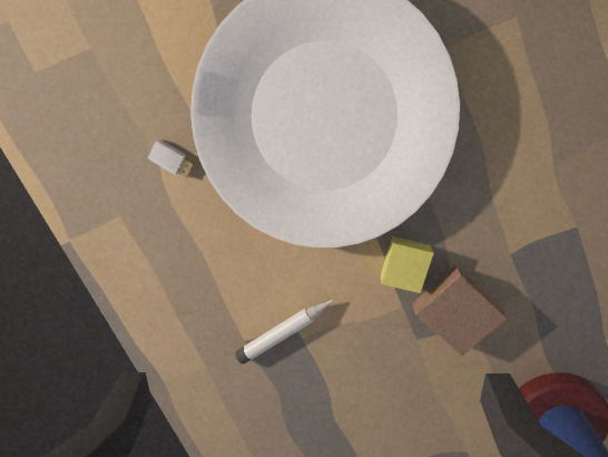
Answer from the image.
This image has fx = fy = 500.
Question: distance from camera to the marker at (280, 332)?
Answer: Depth: 47.0 centimetres.

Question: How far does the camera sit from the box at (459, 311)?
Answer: Maybe 43.7 centimetres.

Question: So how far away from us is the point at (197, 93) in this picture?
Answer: 39.9 centimetres.

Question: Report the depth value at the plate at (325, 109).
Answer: The depth is 41.3 centimetres.

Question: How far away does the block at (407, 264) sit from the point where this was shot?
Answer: Around 43.2 centimetres.

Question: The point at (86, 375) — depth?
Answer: 143.7 centimetres.

